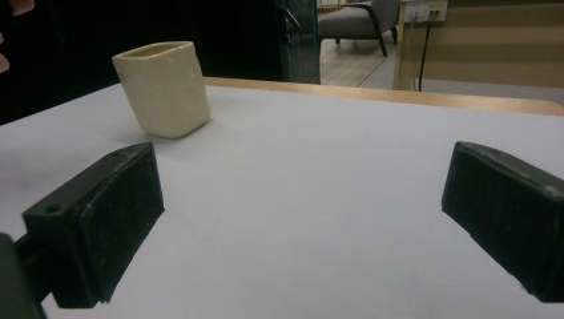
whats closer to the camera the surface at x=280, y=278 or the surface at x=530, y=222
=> The nearer one is the surface at x=530, y=222.
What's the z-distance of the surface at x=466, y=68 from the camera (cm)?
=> That's 136.9 cm.
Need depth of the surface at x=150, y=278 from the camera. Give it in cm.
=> Roughly 20.2 cm from the viewpoint.
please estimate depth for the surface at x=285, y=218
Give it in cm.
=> That's 23.8 cm.
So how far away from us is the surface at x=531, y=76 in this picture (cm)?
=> 126.0 cm.
